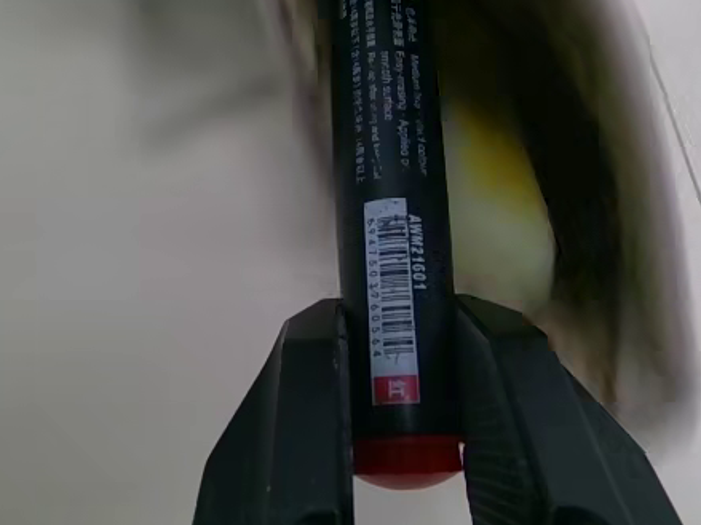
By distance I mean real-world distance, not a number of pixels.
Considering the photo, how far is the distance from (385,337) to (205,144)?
9.6 centimetres

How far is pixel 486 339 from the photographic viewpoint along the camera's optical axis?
8.0 cm

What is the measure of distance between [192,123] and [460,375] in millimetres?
108

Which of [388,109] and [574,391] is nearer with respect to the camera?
[574,391]

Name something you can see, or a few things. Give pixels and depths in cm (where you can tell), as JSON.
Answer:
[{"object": "highlighter", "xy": [502, 197]}, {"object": "red marker", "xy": [374, 179], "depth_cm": 9.9}]

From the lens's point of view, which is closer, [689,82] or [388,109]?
[388,109]

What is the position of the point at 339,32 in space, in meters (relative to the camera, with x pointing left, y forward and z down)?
(0.002, 0.110, -0.040)

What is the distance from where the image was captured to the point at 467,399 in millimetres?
86

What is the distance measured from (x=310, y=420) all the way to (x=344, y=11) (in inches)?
2.96

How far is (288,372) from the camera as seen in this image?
7.3cm

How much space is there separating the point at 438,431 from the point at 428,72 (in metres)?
0.059

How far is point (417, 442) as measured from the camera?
8.6 cm

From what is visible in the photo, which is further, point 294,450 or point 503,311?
point 503,311

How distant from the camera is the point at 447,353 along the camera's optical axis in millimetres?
92

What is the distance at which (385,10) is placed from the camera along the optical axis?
108mm

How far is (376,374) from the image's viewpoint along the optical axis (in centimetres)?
8.9

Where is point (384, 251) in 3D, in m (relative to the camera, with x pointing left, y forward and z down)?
(-0.005, 0.095, -0.002)

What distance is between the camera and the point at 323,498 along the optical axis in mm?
58
